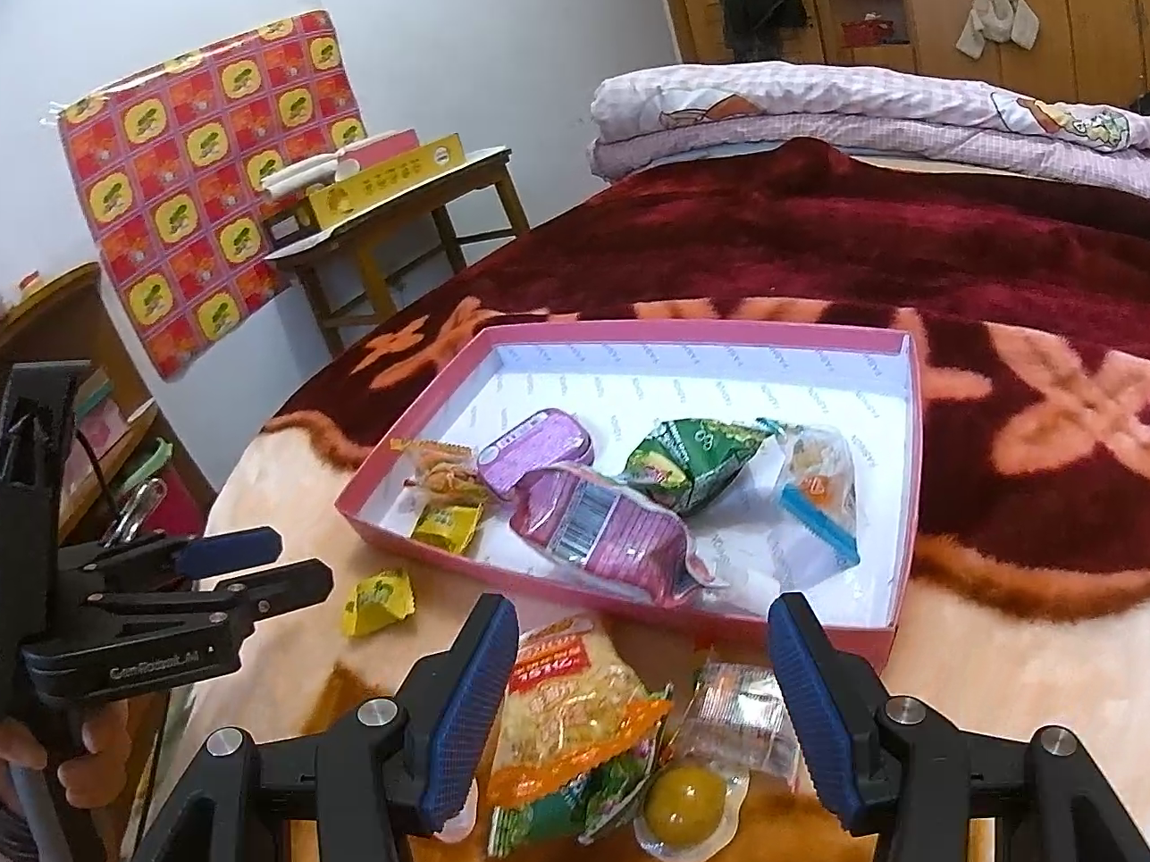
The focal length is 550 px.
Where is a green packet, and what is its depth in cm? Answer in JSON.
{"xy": [699, 457], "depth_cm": 23.3}
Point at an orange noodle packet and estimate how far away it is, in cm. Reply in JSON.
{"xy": [569, 707], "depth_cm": 13.5}
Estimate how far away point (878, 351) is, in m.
0.27
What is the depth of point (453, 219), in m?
1.65
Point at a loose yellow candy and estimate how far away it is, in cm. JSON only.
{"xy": [379, 600], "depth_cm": 23.7}
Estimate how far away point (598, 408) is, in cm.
32.4
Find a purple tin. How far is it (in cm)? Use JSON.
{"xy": [538, 448], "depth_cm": 28.2}
